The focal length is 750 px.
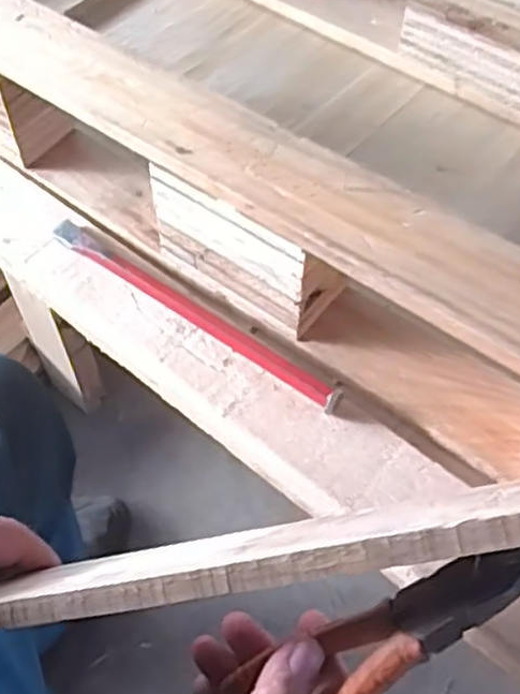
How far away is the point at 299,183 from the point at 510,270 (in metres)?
0.121

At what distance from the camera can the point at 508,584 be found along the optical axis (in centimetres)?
35.1

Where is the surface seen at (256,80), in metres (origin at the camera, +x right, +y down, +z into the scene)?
(-0.004, -0.234, 0.656)

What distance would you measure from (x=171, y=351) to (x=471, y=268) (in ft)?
0.641

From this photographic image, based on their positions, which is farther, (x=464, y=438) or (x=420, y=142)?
(x=420, y=142)

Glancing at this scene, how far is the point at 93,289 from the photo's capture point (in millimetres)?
514

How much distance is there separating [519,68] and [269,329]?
0.991 feet

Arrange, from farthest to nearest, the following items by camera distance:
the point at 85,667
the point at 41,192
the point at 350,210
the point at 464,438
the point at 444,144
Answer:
the point at 85,667, the point at 444,144, the point at 41,192, the point at 464,438, the point at 350,210

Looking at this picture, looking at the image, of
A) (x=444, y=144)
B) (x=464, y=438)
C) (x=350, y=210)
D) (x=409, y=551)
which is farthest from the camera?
(x=444, y=144)

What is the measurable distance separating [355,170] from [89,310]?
0.674ft

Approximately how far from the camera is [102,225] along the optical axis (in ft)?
1.782

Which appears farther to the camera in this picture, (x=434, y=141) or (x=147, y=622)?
(x=147, y=622)

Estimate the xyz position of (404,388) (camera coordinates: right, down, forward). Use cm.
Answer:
(8.8, 2.5, 47.2)

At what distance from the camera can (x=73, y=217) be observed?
543mm

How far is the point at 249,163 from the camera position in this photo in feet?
1.422

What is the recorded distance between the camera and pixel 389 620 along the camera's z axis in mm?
369

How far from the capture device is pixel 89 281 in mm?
515

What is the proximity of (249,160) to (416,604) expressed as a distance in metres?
0.252

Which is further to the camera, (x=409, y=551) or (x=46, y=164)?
(x=46, y=164)

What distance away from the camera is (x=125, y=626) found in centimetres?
98.0

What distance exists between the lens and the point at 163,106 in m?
0.457

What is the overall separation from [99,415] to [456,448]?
0.779 meters

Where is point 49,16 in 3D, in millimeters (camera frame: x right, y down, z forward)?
(-148, -233, 513)
